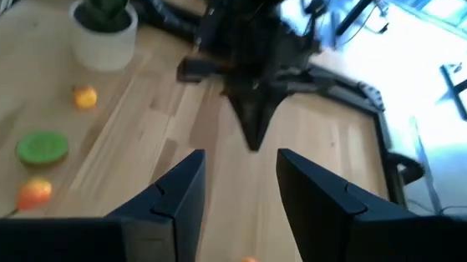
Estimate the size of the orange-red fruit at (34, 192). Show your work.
Physical size ≈ 3.3 cm
Opposite edges: (34, 178), (34, 208)
Size in the image = 208 - 178 = 30 px
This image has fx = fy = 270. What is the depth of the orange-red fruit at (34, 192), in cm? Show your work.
Depth = focal length × physical size / size in the image = 270 × 3.3 / 30 = 29.7 cm
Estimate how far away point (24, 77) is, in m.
0.386
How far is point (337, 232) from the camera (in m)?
0.063
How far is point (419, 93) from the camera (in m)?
2.539
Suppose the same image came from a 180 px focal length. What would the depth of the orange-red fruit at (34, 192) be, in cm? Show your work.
Depth = focal length × physical size / size in the image = 180 × 3.3 / 30 = 19.8 cm
